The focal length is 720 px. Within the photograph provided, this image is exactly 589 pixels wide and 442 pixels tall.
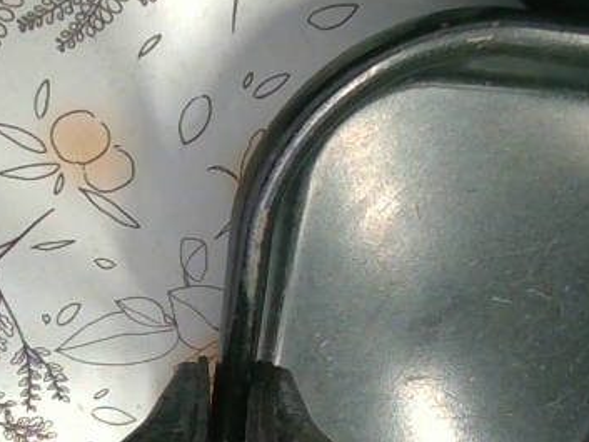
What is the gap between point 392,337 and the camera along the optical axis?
161 millimetres

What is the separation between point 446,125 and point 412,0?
0.078 ft

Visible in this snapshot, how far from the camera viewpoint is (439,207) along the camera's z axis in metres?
0.149

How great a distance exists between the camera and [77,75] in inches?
5.01

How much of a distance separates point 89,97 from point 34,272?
0.037 metres

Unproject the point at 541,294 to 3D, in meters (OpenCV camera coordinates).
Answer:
(0.055, 0.017, 0.163)

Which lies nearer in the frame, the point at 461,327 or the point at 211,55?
the point at 211,55

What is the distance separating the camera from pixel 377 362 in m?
0.163

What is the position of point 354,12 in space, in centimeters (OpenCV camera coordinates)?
(1.0, -3.7, 13.3)

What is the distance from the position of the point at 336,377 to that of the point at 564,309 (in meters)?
0.054

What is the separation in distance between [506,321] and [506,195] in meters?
0.031

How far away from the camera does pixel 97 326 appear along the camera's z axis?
0.148 meters

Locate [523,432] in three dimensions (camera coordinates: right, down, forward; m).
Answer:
(0.057, 0.053, 0.180)

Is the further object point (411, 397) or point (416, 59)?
point (411, 397)

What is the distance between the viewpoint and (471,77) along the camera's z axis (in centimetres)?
13.8

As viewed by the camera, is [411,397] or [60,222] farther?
[411,397]

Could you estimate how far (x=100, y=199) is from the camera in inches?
5.40

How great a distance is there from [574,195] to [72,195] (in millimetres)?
102

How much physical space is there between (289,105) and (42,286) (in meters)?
0.061

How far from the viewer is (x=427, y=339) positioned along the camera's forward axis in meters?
0.162

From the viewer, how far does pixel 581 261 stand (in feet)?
0.527
